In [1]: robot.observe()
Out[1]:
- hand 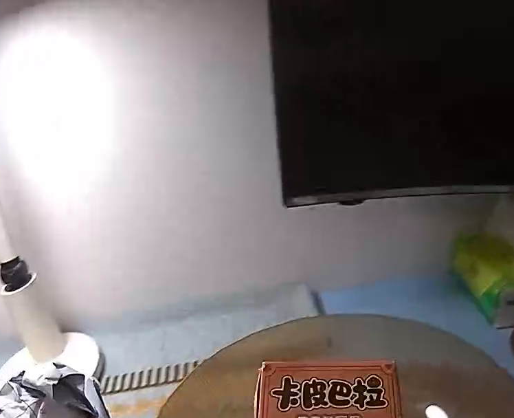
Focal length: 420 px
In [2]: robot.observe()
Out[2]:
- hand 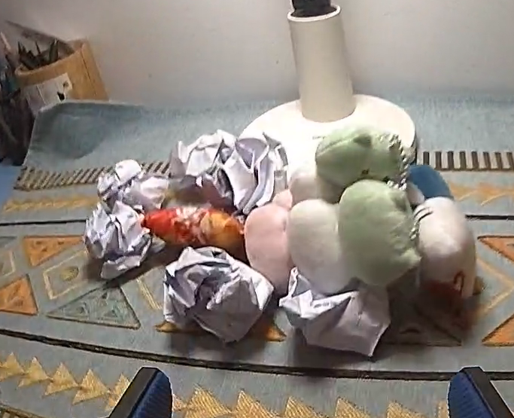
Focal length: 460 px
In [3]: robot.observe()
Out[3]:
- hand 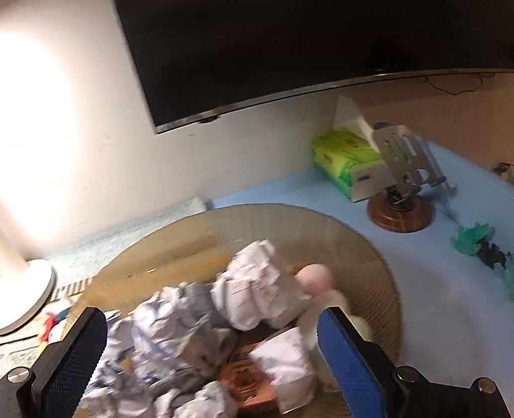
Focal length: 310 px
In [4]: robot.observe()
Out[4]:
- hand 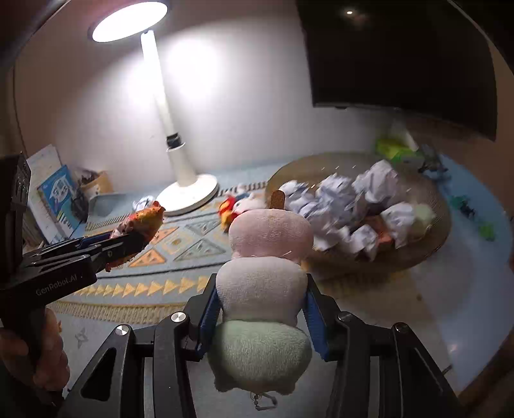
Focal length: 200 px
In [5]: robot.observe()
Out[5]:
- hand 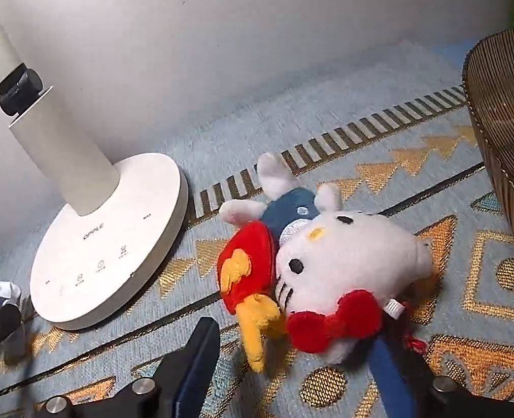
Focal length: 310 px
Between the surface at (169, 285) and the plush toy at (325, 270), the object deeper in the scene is the surface at (169, 285).
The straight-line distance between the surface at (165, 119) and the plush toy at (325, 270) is 0.23 meters.
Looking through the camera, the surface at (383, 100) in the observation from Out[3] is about 0.49 meters away.
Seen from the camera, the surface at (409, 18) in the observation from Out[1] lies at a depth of 0.32 meters.
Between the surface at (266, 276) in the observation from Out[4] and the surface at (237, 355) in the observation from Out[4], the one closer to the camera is the surface at (237, 355) in the observation from Out[4].
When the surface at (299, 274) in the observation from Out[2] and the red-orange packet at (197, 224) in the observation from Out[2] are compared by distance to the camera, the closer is the surface at (299, 274) in the observation from Out[2].
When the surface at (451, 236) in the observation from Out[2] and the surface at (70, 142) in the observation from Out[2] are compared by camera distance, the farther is the surface at (70, 142) in the observation from Out[2].
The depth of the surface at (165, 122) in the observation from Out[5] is 0.28 meters.
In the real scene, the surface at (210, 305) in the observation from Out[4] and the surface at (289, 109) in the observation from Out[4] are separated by 0.47 meters, point to point.
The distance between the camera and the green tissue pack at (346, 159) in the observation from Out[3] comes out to 0.41 meters.
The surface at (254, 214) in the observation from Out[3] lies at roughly 0.31 meters from the camera.
